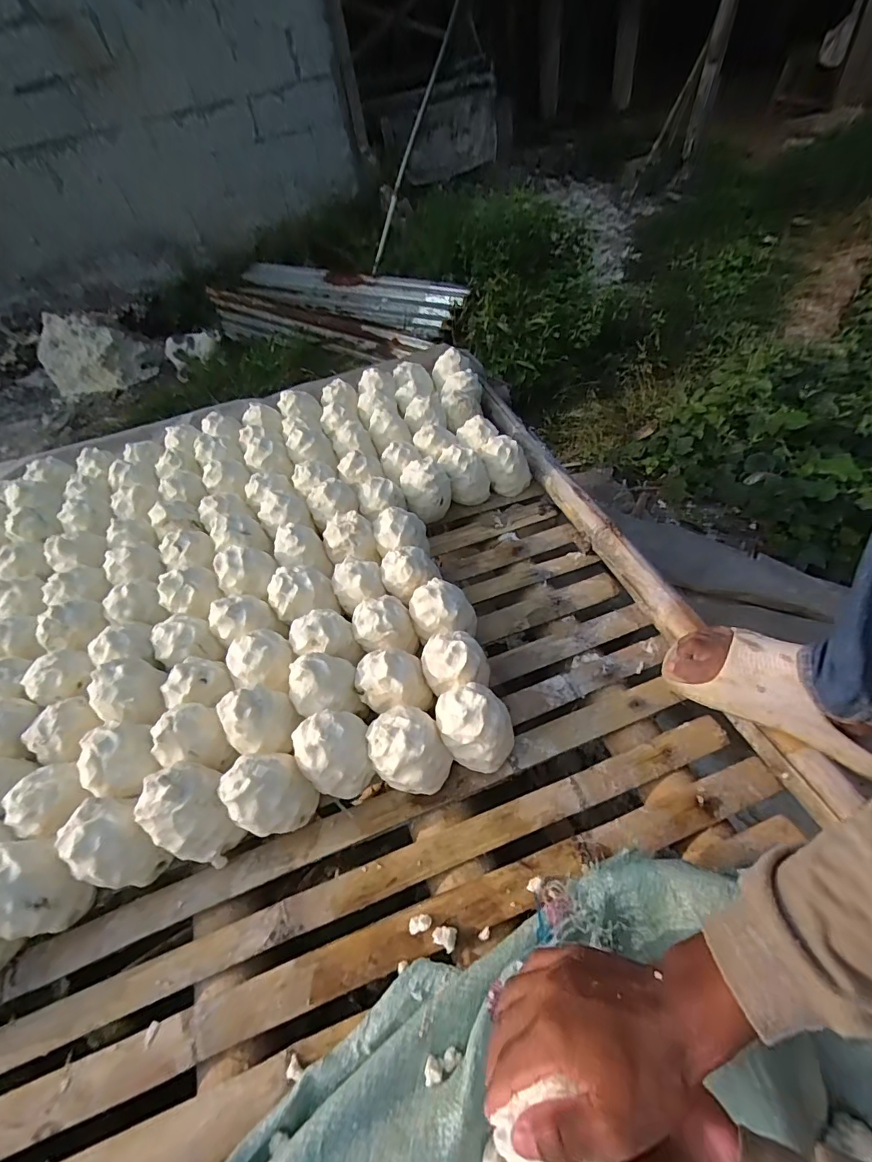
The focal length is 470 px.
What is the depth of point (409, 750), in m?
0.51
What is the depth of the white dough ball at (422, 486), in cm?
81.7
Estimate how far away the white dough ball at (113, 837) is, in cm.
50.7
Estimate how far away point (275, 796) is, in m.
0.48
